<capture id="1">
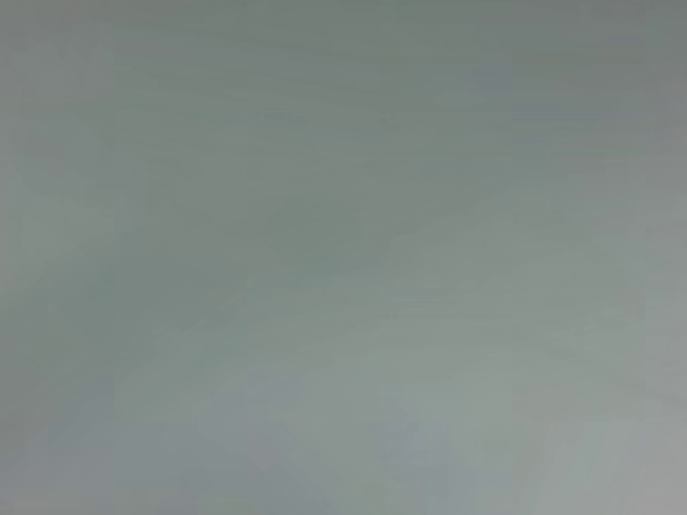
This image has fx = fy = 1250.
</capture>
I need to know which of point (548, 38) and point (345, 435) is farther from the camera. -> point (548, 38)
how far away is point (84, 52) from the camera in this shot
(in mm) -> 594
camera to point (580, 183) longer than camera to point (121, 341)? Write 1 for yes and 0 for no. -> 1
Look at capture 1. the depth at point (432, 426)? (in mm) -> 348
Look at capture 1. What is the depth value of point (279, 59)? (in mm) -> 602
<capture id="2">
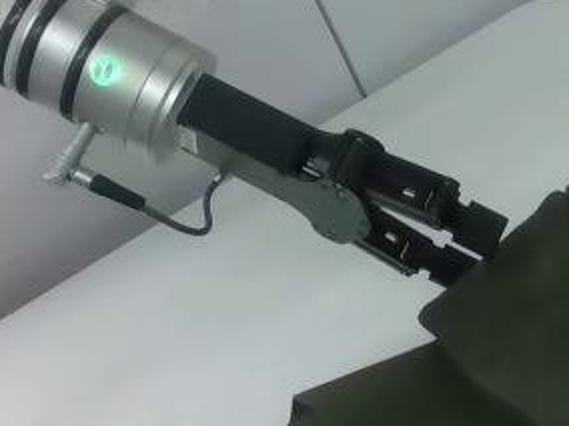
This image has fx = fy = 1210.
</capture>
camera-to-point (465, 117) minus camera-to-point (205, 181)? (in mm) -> -133
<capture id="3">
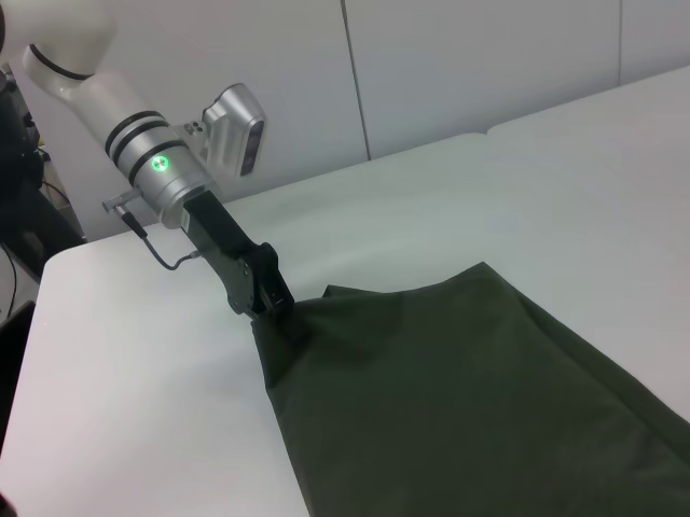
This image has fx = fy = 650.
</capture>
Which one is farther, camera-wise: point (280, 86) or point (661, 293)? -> point (280, 86)
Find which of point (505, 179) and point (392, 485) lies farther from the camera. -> point (505, 179)
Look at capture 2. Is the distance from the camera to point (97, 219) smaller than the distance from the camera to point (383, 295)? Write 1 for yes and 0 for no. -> 0
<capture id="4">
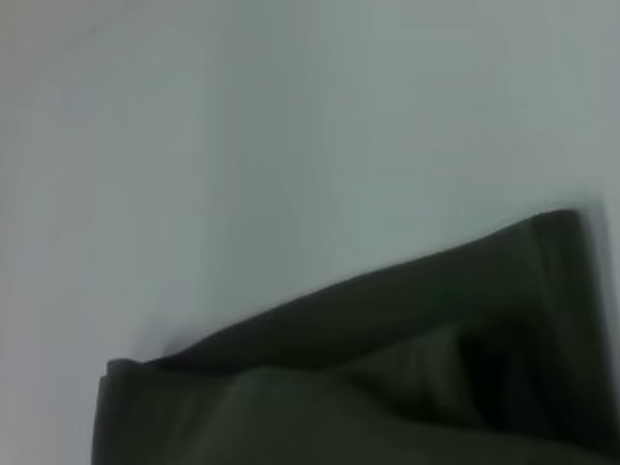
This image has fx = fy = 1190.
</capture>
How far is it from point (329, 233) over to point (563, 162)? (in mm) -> 105
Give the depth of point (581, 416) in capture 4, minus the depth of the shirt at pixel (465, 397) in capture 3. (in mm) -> -151
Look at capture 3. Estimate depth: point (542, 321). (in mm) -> 530
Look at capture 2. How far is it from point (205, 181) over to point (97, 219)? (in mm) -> 85
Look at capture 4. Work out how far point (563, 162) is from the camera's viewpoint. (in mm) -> 344
